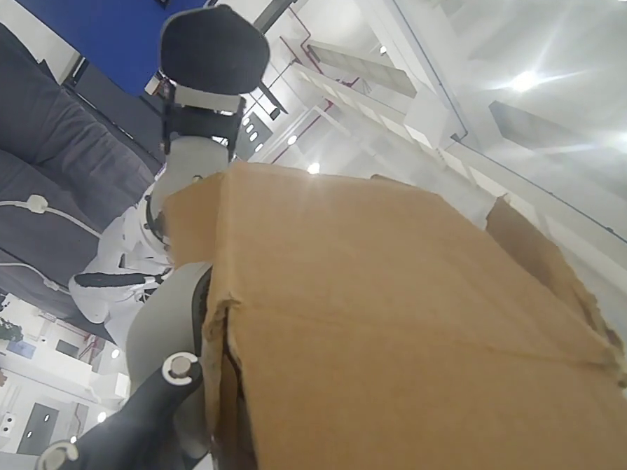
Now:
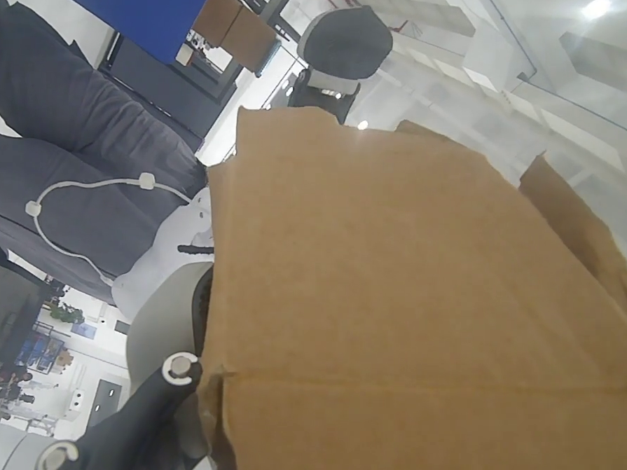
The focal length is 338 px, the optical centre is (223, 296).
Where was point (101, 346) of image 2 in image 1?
[40, 366]
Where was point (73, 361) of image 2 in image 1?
[6, 382]
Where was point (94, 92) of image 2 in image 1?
[59, 110]
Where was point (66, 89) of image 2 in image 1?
[31, 104]
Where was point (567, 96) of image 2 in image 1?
[492, 157]
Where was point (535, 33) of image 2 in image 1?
[468, 100]
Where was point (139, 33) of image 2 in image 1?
[109, 65]
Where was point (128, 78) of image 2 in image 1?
[93, 98]
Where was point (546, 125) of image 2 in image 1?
[473, 181]
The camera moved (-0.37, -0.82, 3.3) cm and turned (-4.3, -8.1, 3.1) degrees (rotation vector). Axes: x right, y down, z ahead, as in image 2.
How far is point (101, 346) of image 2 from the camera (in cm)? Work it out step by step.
In image 1: (40, 366)
Lens distortion: small
Without the rotation = (40, 366) rotated by (4.3, 8.1, -3.1) degrees = (103, 344)
Parallax in x = 103 − 101 = 2 px, too small to triangulate
Estimated depth ≈ 486.9 cm
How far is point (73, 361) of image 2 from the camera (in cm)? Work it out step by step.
In image 1: (6, 382)
Lens distortion: small
Without the rotation = (6, 382) rotated by (4.3, 8.1, -3.1) degrees = (75, 359)
Parallax in x = 75 − 73 = 2 px, too small to triangulate
Estimated depth ≈ 466.3 cm
